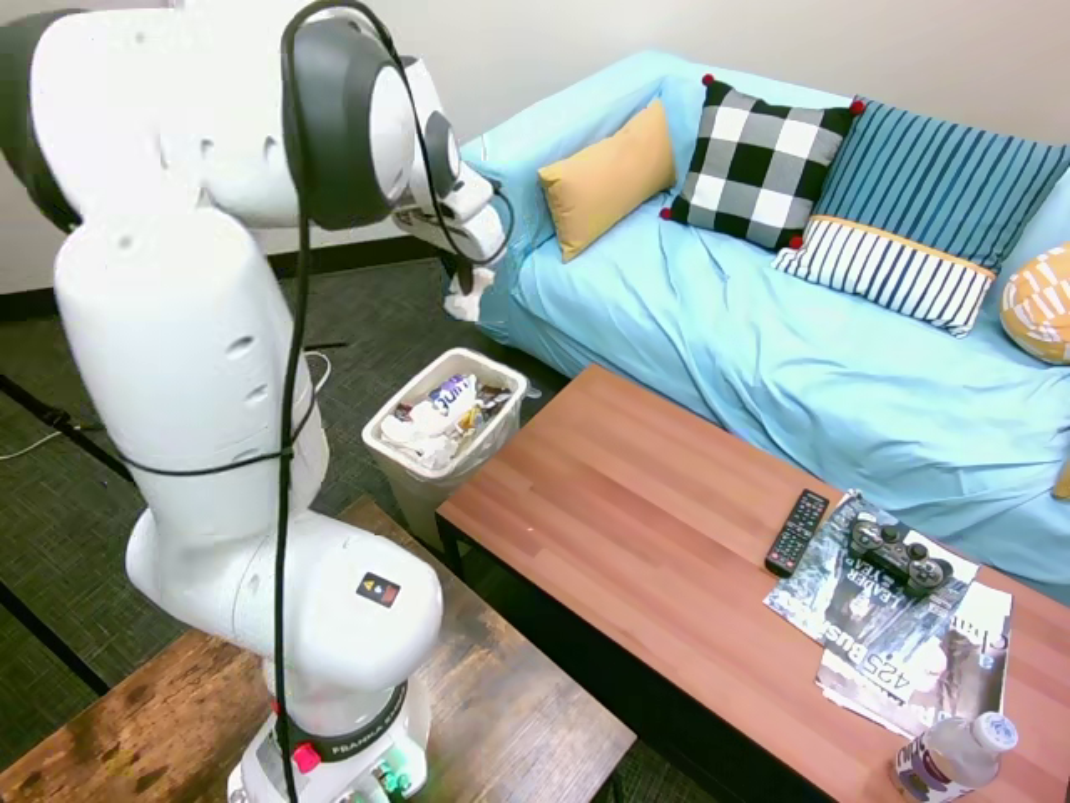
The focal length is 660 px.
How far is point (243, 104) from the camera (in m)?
0.325
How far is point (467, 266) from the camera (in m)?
0.961
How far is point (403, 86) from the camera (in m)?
0.363
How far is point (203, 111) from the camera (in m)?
0.326
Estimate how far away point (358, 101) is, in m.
0.328
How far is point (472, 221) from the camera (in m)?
0.834
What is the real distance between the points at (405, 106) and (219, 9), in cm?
13.7
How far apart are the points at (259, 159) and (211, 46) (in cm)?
5.8
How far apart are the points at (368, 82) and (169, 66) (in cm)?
9.7
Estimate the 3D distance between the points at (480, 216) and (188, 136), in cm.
52.9
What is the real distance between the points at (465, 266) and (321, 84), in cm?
63.6
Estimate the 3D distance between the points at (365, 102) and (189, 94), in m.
0.085
